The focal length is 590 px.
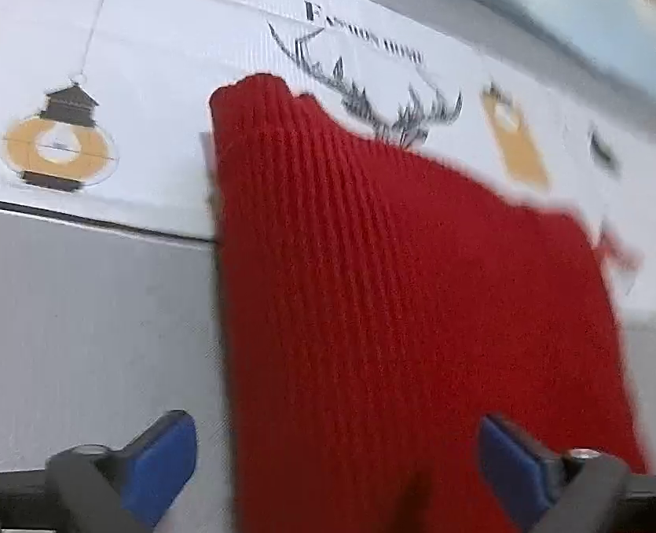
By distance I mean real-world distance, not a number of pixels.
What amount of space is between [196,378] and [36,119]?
174 millimetres

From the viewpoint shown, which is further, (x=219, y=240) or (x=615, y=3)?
(x=615, y=3)

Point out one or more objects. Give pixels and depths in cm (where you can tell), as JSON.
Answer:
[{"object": "white printed cloth", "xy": [171, 15], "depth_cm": 39.8}, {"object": "red ribbed knit garment", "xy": [399, 306]}]

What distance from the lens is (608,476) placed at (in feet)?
0.290

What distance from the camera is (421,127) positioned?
0.474 meters

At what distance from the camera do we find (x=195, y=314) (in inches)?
11.38

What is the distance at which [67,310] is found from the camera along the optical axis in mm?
256

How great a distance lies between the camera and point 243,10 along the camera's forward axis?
443 mm

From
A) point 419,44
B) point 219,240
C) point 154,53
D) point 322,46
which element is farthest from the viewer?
point 419,44

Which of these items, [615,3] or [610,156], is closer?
[610,156]

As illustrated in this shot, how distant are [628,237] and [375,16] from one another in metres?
0.351

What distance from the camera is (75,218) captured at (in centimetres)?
28.1

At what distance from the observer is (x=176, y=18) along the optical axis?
0.401m

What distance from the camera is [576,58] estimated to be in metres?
0.777

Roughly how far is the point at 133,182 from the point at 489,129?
350mm

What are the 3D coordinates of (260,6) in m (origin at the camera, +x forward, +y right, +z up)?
(0.458, -0.058, 0.219)

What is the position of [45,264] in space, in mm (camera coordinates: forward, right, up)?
(261, -137, 2)

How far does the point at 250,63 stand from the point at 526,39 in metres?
0.474
